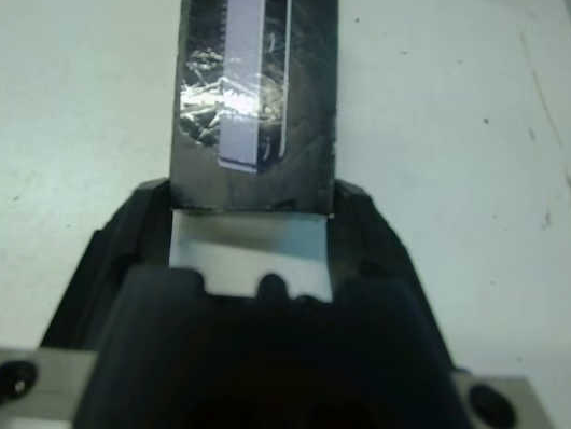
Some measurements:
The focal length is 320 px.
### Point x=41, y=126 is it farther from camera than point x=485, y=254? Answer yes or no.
No

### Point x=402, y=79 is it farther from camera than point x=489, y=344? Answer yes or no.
Yes

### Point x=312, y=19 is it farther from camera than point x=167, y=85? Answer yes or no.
No

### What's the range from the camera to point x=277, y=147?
10.7 cm

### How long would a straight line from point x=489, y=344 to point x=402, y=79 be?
14.2 cm

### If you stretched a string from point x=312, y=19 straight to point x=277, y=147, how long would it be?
4.7 cm

